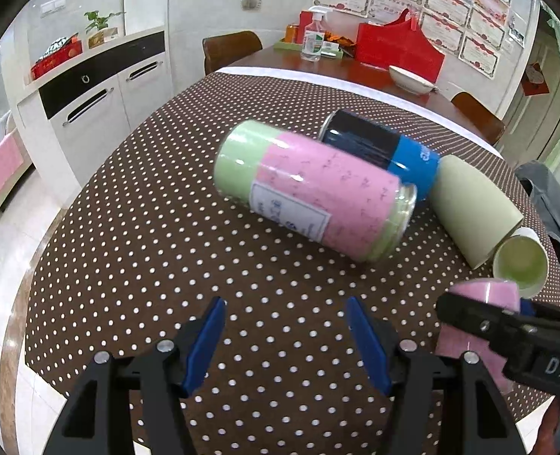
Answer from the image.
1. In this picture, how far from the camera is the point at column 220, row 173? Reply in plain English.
In camera coordinates, the point at column 220, row 173 has a depth of 6.2 in.
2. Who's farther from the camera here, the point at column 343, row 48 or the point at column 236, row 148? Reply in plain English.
Of the pair the point at column 343, row 48 and the point at column 236, row 148, the one farther out is the point at column 343, row 48.
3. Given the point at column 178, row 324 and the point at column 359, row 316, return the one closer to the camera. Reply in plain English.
Between the point at column 178, row 324 and the point at column 359, row 316, the one that comes first in depth is the point at column 359, row 316.
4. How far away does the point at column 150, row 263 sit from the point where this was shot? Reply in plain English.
From the lens, the point at column 150, row 263 is about 6.1 in away.
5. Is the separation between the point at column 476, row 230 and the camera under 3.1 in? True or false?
false
